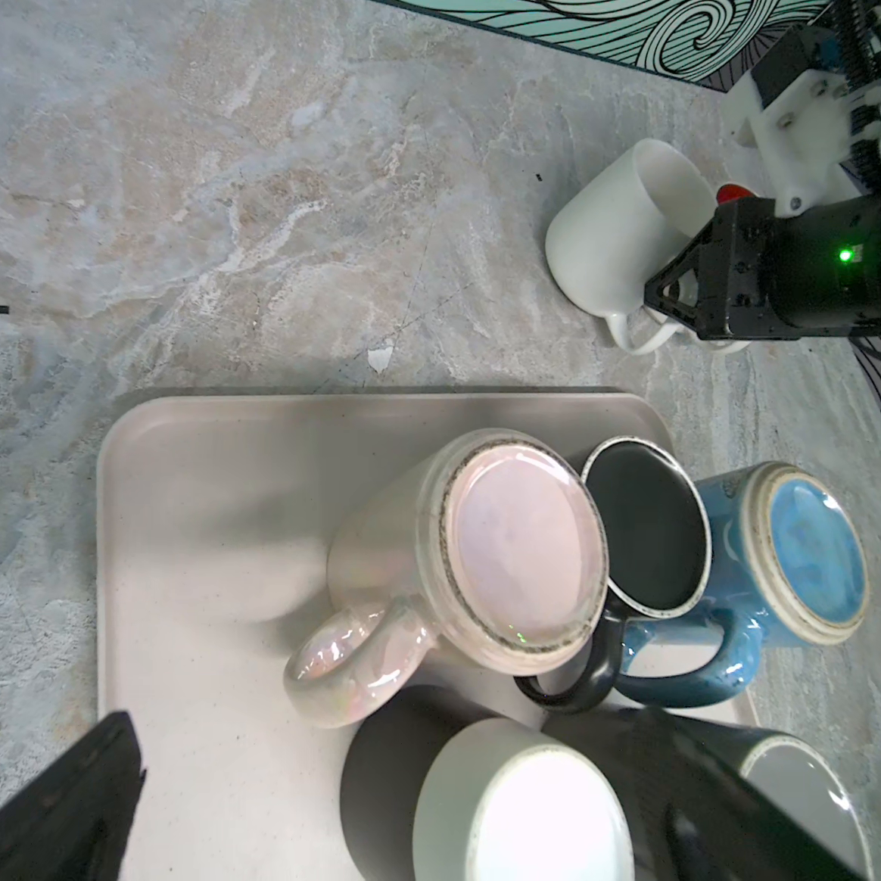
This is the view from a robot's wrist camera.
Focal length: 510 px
(1) Left of the end effector or right of it, where's the pale white mug located at column 637, row 213?
Solution: right
(2) Check whether the black handle sits less than 100 millimeters away from the jaw tips.
Solution: no
(3) Along the gripper's forward direction, how far do the fingertips have left to the pale white mug located at column 637, row 213, in mm?
Solution: 309 millimeters
